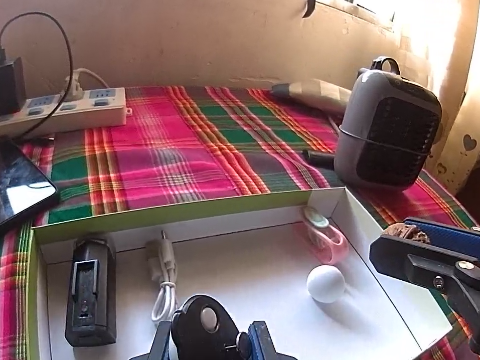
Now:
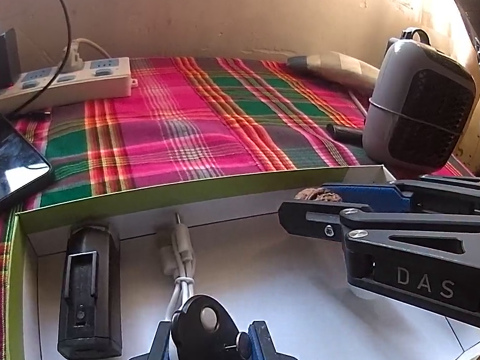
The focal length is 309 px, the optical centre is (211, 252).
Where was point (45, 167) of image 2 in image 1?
[51, 189]
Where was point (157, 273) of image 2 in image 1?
[145, 279]
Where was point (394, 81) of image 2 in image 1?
[360, 109]
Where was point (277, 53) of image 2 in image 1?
[262, 80]
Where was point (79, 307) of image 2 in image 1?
[83, 302]
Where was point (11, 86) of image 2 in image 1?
[17, 111]
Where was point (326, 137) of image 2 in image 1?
[300, 162]
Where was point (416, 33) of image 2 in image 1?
[386, 61]
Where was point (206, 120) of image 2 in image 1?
[192, 148]
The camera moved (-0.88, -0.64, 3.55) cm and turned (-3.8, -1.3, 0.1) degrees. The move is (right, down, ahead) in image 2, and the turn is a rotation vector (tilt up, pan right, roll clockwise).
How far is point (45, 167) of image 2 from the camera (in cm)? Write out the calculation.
Same point in image 1: (51, 189)
Lens distortion: too large to triangulate
Depth by eye ≈ 19.3 cm
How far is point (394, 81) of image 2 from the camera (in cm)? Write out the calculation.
Same point in image 1: (360, 109)
Lens distortion: too large to triangulate
Depth by eye ≈ 20.2 cm
